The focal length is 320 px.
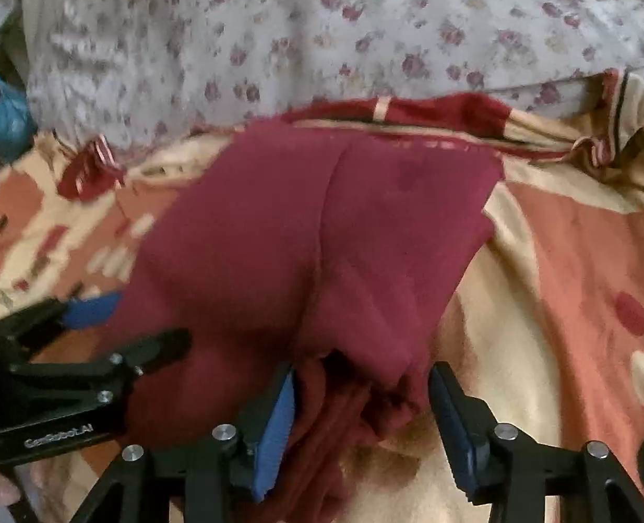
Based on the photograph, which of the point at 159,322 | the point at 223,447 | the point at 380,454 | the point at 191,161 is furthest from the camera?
the point at 191,161

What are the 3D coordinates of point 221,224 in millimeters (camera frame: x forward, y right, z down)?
(179, -59, -22)

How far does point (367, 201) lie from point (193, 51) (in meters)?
0.392

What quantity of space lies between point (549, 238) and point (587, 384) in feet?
0.388

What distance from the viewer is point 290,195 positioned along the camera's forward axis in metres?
0.176

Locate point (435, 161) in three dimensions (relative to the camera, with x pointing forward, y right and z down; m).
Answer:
(0.171, 0.064, -0.059)

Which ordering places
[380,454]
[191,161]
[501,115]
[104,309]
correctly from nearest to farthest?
[380,454] → [104,309] → [501,115] → [191,161]

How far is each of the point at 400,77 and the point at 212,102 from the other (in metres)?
0.244

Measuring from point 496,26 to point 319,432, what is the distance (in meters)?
0.395

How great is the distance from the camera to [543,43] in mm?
226

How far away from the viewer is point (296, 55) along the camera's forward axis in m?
0.323

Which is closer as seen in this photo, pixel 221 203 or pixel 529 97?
pixel 221 203

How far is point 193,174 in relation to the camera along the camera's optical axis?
0.379 meters

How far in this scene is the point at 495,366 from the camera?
0.140 meters

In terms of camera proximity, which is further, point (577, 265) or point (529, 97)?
point (529, 97)

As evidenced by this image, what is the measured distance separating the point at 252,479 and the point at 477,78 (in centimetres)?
36.7

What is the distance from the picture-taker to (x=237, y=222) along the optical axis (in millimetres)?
176

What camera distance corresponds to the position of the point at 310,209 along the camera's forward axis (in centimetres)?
16.5

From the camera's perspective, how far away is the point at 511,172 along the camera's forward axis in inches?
9.96

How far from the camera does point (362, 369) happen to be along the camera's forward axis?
10.8 cm

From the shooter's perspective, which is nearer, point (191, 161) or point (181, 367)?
point (181, 367)

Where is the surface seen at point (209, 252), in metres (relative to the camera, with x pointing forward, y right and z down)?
(0.169, -0.062, -0.005)

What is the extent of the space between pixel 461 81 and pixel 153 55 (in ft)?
1.475
